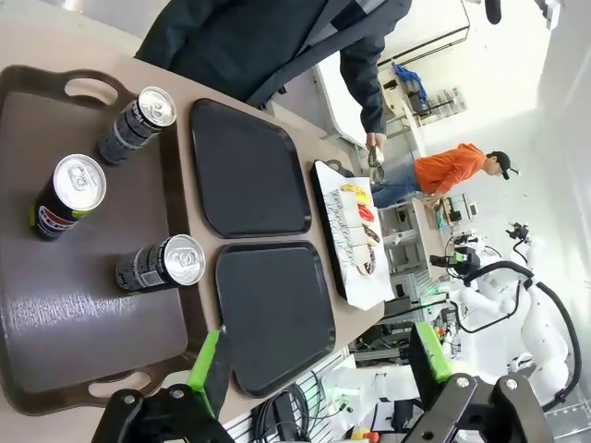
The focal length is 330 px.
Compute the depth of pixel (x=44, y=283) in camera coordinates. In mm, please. ~284 mm
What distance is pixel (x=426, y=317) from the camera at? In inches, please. ~77.8 in
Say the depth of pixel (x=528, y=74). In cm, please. ~239.2 cm
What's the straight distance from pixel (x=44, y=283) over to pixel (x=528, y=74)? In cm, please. ~359.1 cm
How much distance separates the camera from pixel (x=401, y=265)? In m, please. ~2.229 m
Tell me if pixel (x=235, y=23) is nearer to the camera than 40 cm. no
